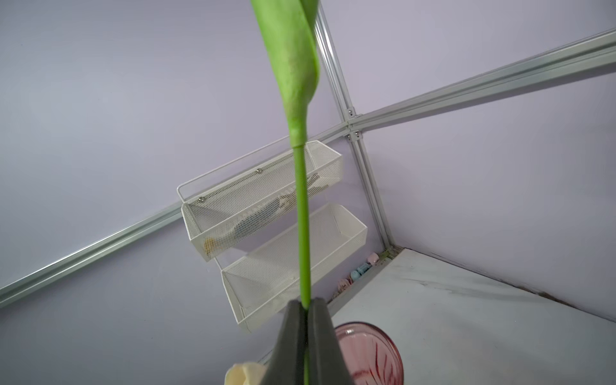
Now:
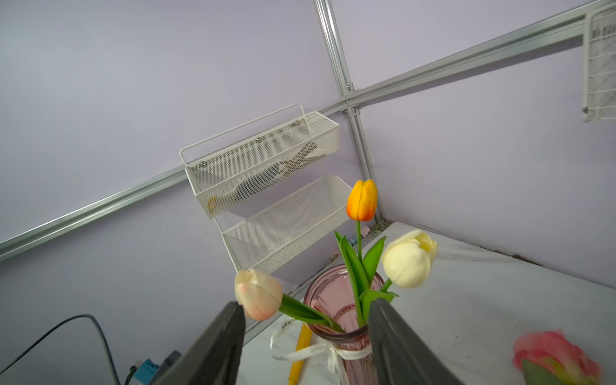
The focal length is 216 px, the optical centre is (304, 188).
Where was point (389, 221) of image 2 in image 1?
[398, 248]
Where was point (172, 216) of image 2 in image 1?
[170, 254]
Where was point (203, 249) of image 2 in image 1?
[202, 287]
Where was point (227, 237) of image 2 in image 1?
[227, 275]
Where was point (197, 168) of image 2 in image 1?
[195, 204]
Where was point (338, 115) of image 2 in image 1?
[340, 140]
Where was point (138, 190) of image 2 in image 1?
[134, 229]
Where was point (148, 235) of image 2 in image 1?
[144, 276]
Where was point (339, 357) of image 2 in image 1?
out of view
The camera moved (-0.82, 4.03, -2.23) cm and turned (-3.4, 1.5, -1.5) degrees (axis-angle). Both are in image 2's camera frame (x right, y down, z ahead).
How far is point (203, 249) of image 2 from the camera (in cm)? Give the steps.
Match in image 1: (202, 287)
Lens distortion: small, but non-square pixels can throw off triangulation
Depth ≈ 54.0 cm
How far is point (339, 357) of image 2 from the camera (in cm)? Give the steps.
Match in image 1: out of view, so can't triangulate
Depth ≈ 24.7 cm
